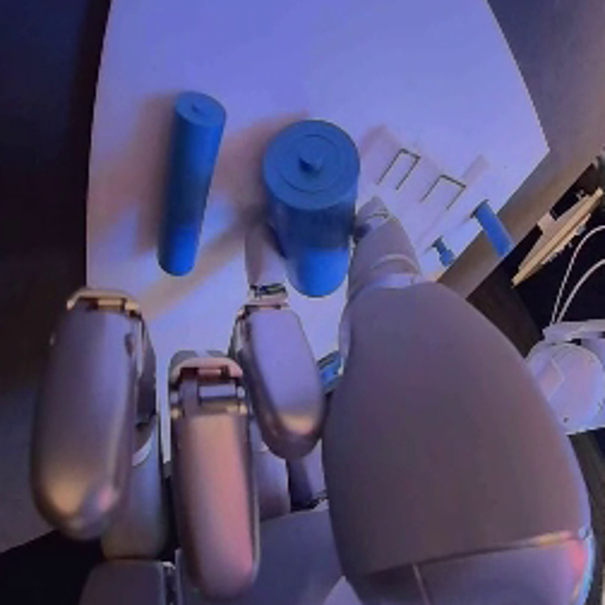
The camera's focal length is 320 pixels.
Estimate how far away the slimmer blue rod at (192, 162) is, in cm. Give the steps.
Real size ~ 5.0 cm
Endpoints: (178, 275), (201, 94)
Apparent size = sqrt((201 - 178)**2 + (275 - 94)**2) = 182 px
Distance from the camera = focal length * real size / apparent size = 320 * 5.0 / 182 = 8.8 cm
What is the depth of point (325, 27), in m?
0.087
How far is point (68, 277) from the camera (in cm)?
9.2
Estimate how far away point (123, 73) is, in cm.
6.2
